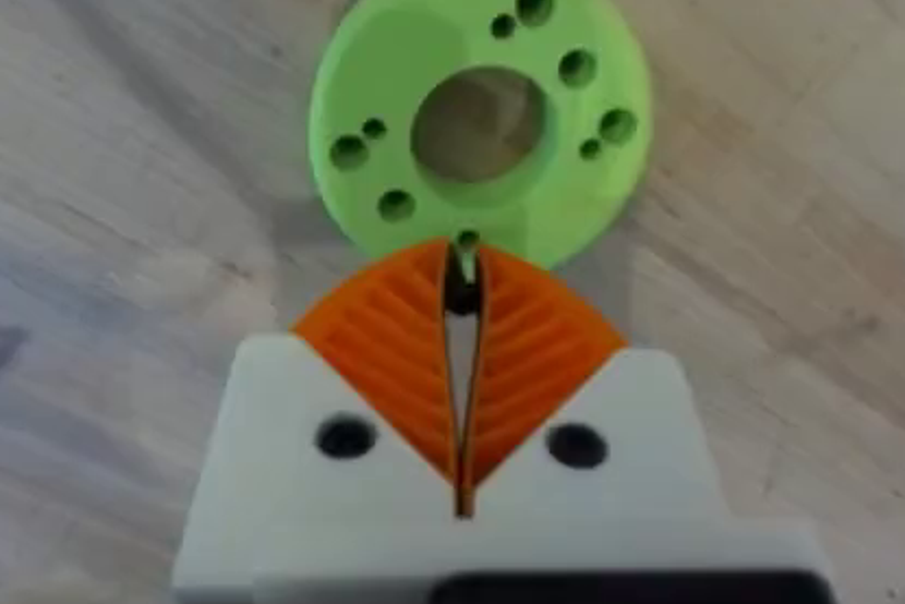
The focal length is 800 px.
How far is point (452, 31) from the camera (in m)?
0.187
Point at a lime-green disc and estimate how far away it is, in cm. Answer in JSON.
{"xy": [483, 7], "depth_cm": 18.5}
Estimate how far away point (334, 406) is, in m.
0.144
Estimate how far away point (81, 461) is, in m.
0.253
